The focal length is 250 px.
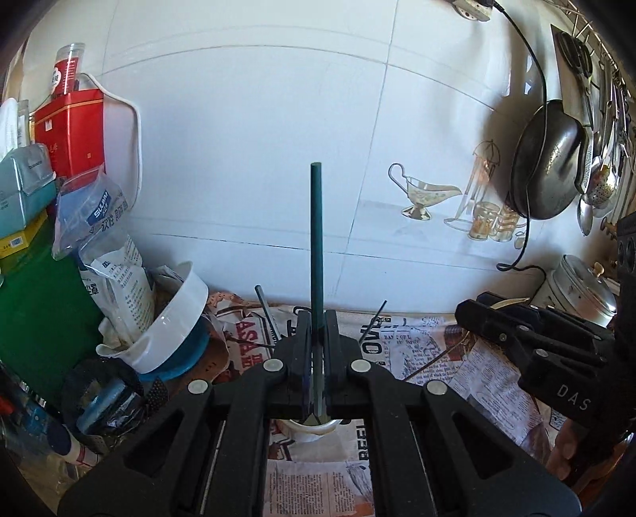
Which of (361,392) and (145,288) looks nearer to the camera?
(361,392)

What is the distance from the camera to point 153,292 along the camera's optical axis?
31.3cm

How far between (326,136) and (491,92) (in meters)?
0.273

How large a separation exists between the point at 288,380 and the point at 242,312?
356 millimetres

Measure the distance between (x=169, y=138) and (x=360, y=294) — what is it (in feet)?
1.360

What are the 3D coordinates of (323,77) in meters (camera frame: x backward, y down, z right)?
(-0.245, -0.221, 0.006)

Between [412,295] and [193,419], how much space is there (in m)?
0.462

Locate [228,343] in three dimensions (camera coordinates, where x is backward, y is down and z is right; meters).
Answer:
(-0.406, 0.160, -0.165)

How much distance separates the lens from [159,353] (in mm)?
232

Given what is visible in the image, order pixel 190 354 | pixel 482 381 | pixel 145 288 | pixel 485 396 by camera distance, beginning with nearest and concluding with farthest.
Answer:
pixel 145 288 < pixel 190 354 < pixel 485 396 < pixel 482 381

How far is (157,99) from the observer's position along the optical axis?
23.4 cm

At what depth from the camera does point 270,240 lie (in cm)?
37.6

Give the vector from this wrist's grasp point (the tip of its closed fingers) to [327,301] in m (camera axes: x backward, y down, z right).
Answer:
(-0.323, 0.051, 0.016)

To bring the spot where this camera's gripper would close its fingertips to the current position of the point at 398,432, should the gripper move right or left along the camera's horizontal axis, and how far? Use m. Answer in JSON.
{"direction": "right", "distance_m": 0.021}

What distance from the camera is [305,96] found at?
259 mm

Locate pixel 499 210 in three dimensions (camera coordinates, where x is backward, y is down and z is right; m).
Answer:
(-0.353, -0.083, 0.332)

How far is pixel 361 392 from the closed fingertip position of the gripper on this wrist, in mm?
62

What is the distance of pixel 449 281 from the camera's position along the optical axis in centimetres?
44.1

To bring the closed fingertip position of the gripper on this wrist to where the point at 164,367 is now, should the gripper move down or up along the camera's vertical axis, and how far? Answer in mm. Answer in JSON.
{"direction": "down", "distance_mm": 131}

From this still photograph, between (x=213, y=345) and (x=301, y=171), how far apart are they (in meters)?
0.303

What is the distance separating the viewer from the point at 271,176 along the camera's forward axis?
0.319m

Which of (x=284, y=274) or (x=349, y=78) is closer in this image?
(x=349, y=78)

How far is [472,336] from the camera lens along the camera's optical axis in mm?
499

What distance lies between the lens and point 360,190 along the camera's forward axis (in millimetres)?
335

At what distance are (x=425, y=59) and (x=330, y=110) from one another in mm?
157

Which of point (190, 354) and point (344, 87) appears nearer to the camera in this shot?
point (344, 87)

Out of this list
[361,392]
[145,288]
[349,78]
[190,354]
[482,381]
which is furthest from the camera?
[482,381]
